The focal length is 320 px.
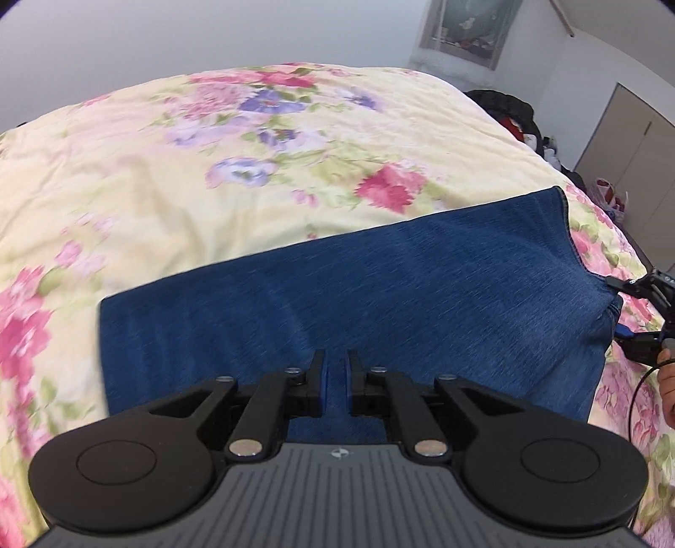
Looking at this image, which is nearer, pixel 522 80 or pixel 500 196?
pixel 500 196

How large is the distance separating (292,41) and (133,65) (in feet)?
2.86

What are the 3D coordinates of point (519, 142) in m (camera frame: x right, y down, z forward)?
(0.382, -0.292, 0.540)

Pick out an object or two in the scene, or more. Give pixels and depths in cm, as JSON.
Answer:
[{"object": "folded blue denim pants", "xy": [380, 291], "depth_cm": 23.7}, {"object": "pale yellow floral quilt", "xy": [262, 177], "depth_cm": 31.6}]

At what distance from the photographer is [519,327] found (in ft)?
0.74

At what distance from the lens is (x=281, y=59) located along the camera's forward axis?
4.620ft

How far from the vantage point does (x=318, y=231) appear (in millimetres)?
280

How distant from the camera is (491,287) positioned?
0.812ft

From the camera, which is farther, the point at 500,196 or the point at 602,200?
the point at 602,200

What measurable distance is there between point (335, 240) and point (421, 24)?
6.879ft

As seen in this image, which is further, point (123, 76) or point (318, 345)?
point (123, 76)

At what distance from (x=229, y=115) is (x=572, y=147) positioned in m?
2.98

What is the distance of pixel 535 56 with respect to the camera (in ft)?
5.88

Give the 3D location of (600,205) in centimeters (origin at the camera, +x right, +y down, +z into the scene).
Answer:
(205.2, -59.0, 177.6)

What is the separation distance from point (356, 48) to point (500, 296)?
1.88m

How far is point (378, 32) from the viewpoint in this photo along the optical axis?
4.767 ft

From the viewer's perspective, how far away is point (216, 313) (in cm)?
21.0

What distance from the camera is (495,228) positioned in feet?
0.99
